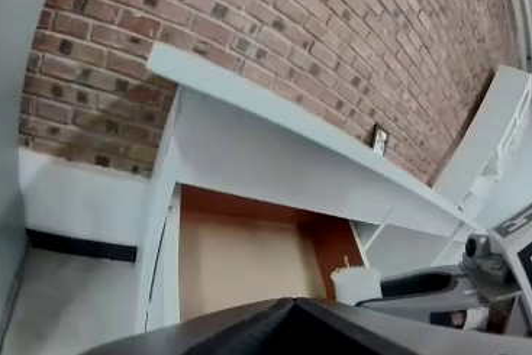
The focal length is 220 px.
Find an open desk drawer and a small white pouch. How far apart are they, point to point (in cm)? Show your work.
Open desk drawer: pixel (241, 265), depth ≈ 31.4 cm
Small white pouch: pixel (354, 284), depth ≈ 17.7 cm
Gap across the image ≈ 13.0 cm
Depth gap = 31.4 - 17.7 = 13.7 cm
Straight-line distance = √(gap across the image² + depth gap²) = √(13.0² + 13.7²) = 18.9 cm
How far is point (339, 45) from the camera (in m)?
0.679
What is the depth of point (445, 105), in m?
1.116
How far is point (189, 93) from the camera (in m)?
0.129
